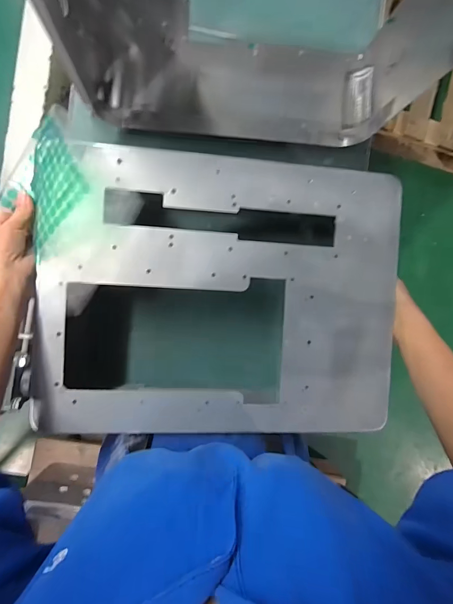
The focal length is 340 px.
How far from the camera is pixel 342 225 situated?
0.445m

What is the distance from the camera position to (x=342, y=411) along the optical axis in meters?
0.450

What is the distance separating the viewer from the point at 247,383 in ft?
1.733

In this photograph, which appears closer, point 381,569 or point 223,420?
point 381,569

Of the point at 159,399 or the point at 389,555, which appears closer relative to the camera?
the point at 389,555

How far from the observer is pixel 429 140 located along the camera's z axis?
1.225 meters

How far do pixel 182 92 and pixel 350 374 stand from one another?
501mm

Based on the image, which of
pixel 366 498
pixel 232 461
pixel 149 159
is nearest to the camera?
pixel 232 461

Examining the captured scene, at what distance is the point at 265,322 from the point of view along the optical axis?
1.749ft

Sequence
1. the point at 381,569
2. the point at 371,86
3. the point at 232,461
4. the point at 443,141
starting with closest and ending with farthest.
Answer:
1. the point at 381,569
2. the point at 232,461
3. the point at 371,86
4. the point at 443,141

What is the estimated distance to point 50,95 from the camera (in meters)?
0.521

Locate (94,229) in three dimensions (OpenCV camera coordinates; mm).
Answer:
(-158, -86, 406)

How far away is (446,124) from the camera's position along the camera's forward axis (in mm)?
1193

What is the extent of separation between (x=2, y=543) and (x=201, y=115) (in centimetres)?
58.8

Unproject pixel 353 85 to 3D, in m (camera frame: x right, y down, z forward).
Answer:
(0.219, -0.373, 0.586)

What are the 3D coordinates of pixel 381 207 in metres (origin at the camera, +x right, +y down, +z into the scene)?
(0.207, -0.126, 0.452)

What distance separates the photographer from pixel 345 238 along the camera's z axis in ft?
1.462

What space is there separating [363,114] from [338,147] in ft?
0.286

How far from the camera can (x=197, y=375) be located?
52.9cm

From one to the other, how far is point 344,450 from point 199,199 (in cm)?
133.5

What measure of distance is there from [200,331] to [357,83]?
1.647 feet

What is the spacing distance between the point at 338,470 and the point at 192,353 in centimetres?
117.8
